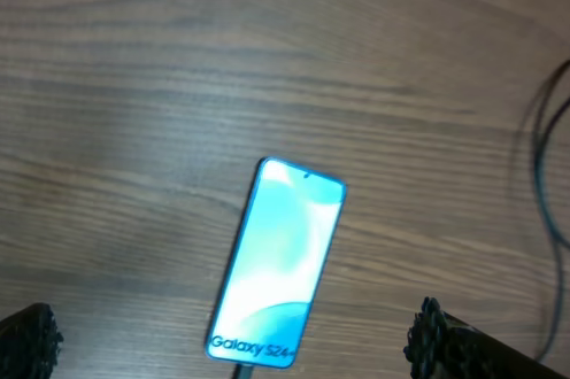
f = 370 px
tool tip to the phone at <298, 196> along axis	7.3 in
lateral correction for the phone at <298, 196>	right
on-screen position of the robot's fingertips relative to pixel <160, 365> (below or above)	above
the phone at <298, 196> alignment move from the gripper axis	1.7 in right, then 2.2 in down
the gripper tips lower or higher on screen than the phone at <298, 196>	lower
